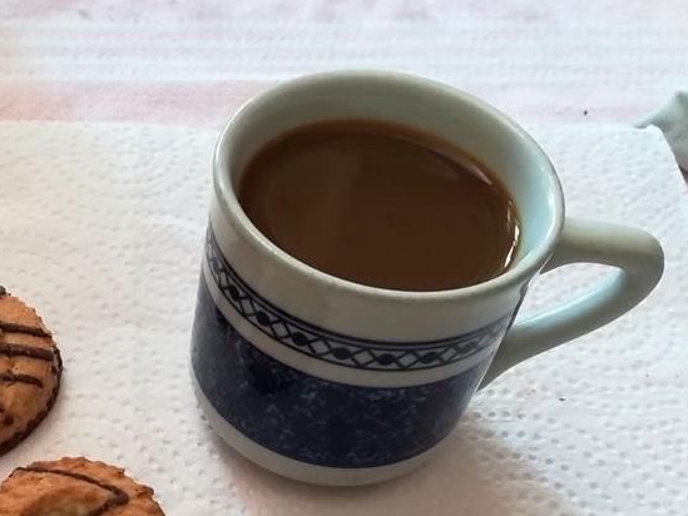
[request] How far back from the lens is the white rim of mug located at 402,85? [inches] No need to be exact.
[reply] About 16 inches.
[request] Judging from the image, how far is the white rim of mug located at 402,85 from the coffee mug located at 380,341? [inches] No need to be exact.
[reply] About 3 inches.
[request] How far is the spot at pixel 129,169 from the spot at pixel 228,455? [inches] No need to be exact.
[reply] About 4 inches.
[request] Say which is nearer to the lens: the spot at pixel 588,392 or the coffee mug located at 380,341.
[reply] The coffee mug located at 380,341.
